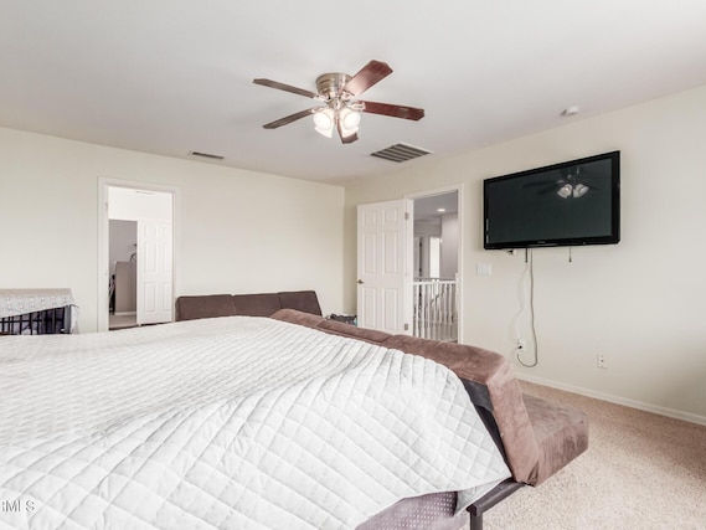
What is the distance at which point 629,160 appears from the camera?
2940 mm

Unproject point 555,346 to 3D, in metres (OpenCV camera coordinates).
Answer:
(1.86, 0.76, 3.38)

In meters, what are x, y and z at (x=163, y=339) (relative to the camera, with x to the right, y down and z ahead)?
(-0.81, 0.32, 1.52)

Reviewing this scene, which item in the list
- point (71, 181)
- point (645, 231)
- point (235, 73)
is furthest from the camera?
point (71, 181)

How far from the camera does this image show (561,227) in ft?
10.5

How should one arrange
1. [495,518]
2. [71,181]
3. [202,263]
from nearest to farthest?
[495,518], [71,181], [202,263]

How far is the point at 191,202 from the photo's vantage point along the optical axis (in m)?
4.23

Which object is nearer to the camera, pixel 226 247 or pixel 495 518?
pixel 495 518

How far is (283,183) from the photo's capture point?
16.4 feet

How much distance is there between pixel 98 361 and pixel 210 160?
11.7 feet

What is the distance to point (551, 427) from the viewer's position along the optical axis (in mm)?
1474

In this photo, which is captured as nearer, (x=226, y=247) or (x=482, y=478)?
(x=482, y=478)

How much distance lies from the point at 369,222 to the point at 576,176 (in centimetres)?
258

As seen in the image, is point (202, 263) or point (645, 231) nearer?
point (645, 231)

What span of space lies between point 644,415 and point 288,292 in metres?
3.73

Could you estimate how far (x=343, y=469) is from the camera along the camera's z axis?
0.94m

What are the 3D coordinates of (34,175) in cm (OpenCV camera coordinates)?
(-303, -85, 335)

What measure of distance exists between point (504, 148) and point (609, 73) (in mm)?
1328

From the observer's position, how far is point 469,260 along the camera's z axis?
406cm

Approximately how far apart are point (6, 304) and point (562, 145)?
15.1 ft

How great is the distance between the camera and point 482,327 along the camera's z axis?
3.93 meters

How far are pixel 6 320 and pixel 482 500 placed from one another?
336 centimetres

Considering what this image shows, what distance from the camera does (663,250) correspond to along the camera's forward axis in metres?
2.79
